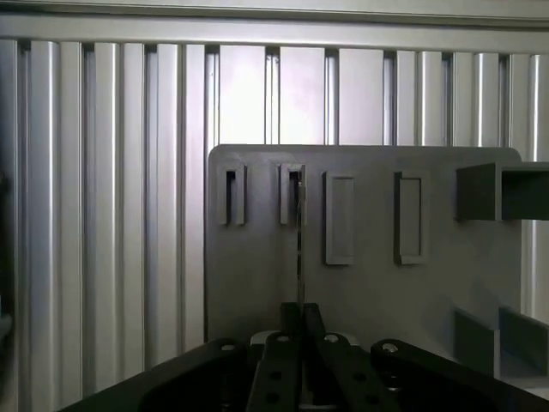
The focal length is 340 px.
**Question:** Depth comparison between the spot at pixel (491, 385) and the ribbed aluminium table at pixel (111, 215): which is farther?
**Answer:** the ribbed aluminium table at pixel (111, 215)

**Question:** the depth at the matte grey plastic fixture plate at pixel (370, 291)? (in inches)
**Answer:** 8.6 in

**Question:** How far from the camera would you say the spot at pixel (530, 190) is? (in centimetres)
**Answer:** 19.9 cm

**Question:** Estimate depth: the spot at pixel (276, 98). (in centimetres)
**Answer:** 22.6 cm

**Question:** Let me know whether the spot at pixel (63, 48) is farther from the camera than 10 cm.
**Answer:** yes

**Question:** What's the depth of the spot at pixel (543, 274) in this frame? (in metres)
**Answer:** 0.232 m

